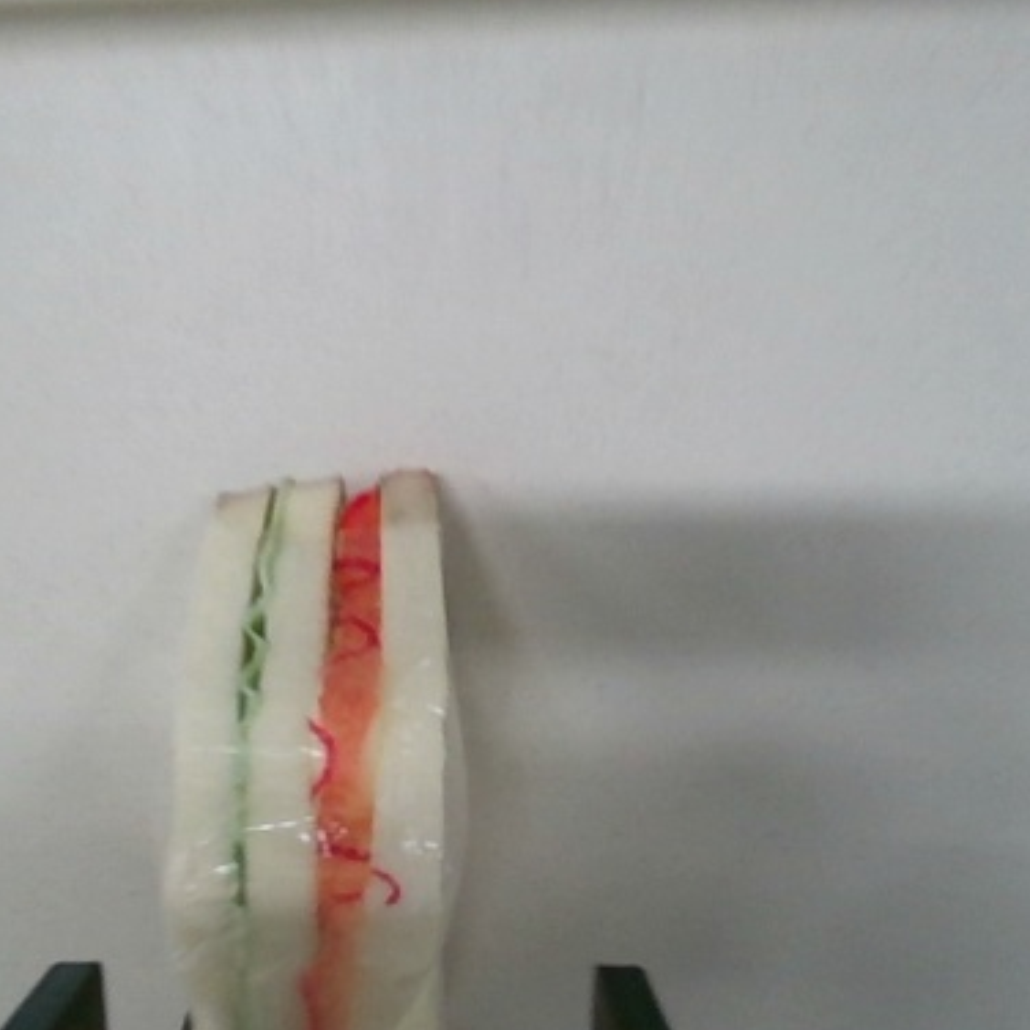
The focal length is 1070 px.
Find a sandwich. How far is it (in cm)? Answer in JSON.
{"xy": [313, 864], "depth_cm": 17.6}
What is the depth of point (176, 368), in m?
0.218
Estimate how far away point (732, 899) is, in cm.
24.7
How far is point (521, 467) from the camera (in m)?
0.219
